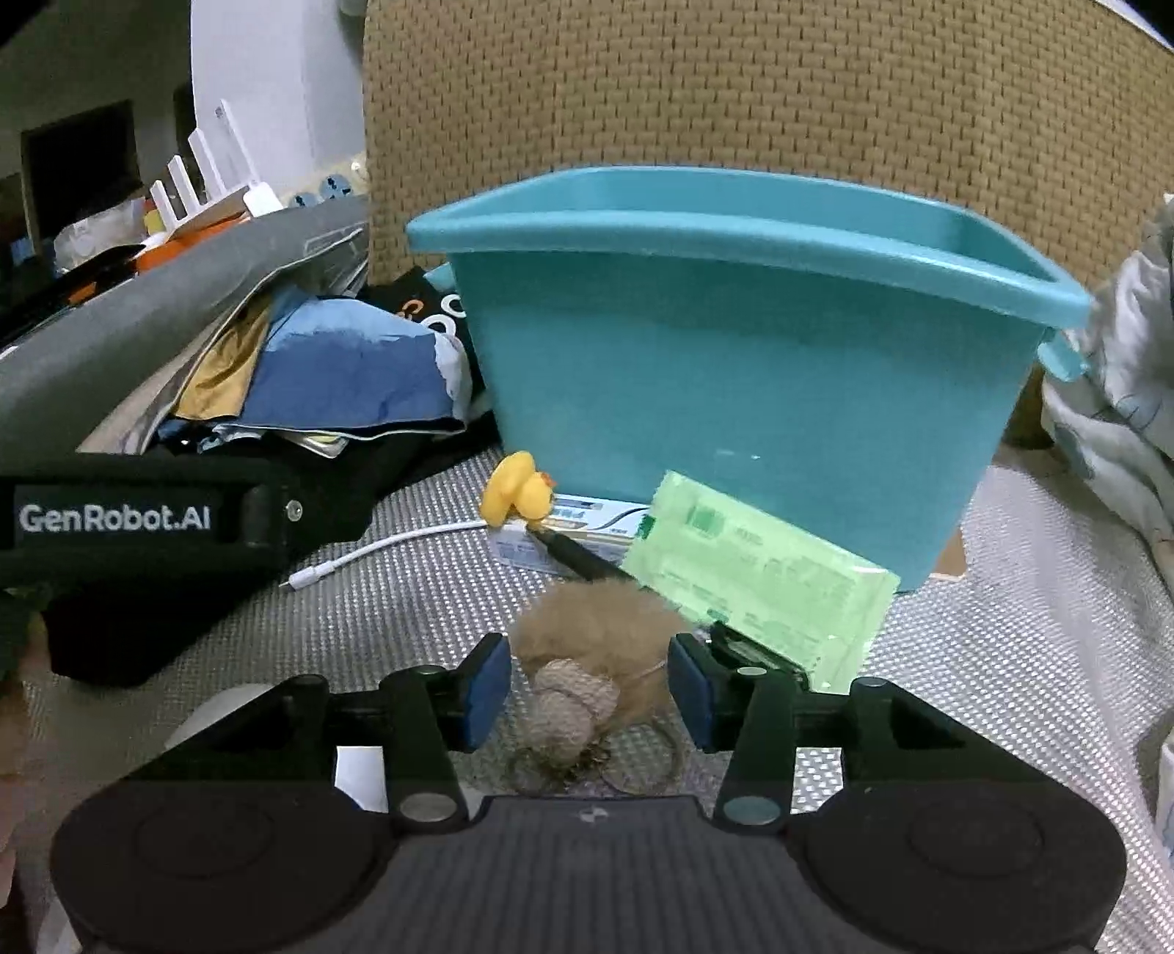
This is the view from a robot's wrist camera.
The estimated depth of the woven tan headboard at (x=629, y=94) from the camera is 325 mm.
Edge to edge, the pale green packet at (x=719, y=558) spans 45 mm.
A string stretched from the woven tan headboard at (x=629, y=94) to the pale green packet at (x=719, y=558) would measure 362 mm.
